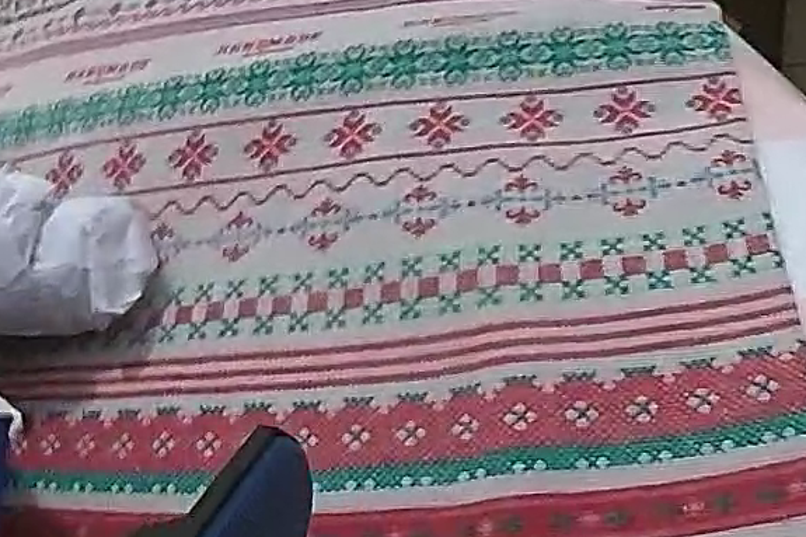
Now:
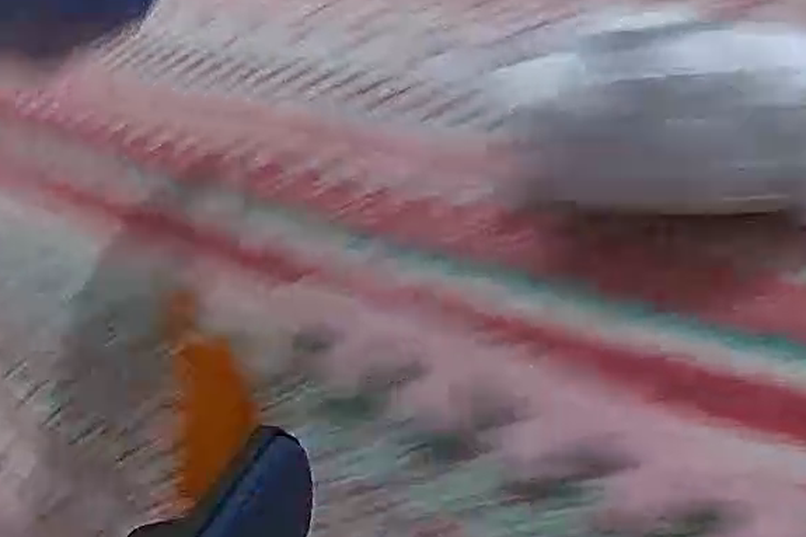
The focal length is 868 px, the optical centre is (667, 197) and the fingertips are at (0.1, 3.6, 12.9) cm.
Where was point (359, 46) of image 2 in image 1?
out of view
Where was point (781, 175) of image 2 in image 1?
[39, 339]
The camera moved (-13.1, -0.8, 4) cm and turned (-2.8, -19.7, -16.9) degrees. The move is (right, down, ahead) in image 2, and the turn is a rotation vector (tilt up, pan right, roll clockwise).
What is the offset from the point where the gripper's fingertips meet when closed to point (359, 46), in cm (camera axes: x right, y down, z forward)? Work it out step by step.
Match in image 1: out of view, so can't triangulate
Depth by eye ≈ 29.3 cm
Right of the camera ≈ -11.0 cm
Down from the camera ≈ -5.4 cm
Offset = (right, down, depth) - fingertips = (-11.0, -5.4, 29.3) - (0.1, 3.6, 12.9) = (-11.1, -9.0, 16.4) cm
Would closing now pinch that exact spot? no
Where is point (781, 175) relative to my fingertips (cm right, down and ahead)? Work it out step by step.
Match in image 1: (39, 339)
Lens distortion: too large to triangulate
Depth by eye ≈ 20.9 cm
Right of the camera = (x - centre x) * depth / focal length = (781 - 667) * 20.9 / 868 = 2.7 cm
Down from the camera = (y - centre y) * depth / focal length = (175 - 197) * 20.9 / 868 = -0.5 cm
Offset = (right, down, depth) - fingertips = (2.7, -0.5, 20.9) - (0.1, 3.6, 12.9) = (2.6, -4.1, 8.0) cm
Would closing now pinch that exact spot? no
